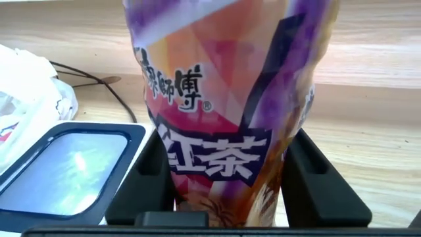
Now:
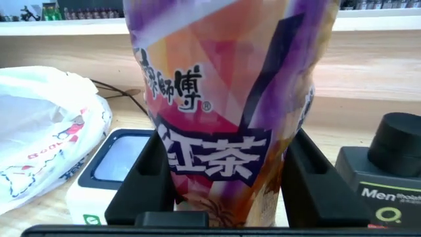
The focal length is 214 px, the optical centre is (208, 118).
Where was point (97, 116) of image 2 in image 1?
[49, 105]
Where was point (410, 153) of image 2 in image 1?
out of view
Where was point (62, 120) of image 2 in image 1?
[12, 112]
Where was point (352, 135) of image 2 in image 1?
[390, 133]
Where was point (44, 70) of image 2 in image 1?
out of view
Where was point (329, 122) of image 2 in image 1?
[355, 115]
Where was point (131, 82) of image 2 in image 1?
[110, 68]
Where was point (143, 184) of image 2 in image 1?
on the gripper
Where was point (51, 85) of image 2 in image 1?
out of view
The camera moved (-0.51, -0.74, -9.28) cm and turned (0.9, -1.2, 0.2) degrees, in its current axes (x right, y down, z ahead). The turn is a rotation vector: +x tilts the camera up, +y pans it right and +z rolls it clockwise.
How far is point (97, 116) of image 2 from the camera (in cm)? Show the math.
Match in image 1: (49, 105)
Lens distortion: small
Without the rotation = (49, 105) rotated by (-0.9, 1.2, -0.2) degrees = (56, 109)
Shift in x = 56 - 97 = -41 px
Pixels from centre = 56 - 208 = -152 px
Depth = (focal length · move right - pixels from centre · move ahead) / shift = (214 · (-0.51) - (-152) · (-9.28)) / (-41) = (-109.14 - 1410.56) / (-41) = -1519.7 / (-41) = 37.1 cm
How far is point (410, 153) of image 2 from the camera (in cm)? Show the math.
Match in image 1: out of view, so can't triangulate
Estimated depth ≈ 14.0 cm
